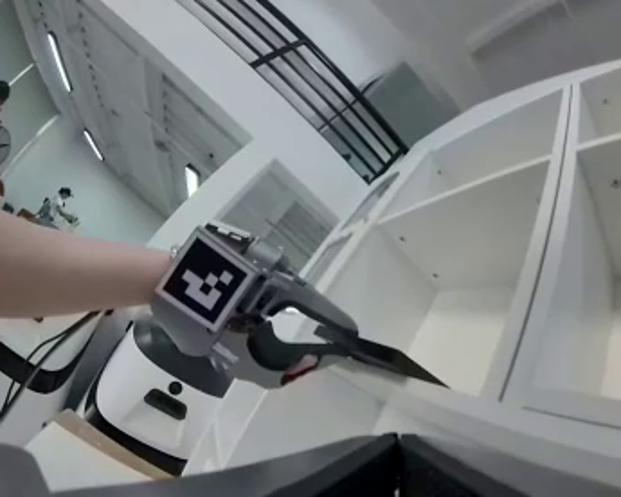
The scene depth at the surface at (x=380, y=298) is 22 in.
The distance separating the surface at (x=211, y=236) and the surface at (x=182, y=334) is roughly 3 in.
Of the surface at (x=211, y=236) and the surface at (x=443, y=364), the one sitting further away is the surface at (x=443, y=364).
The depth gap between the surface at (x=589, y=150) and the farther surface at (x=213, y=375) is 34 in.
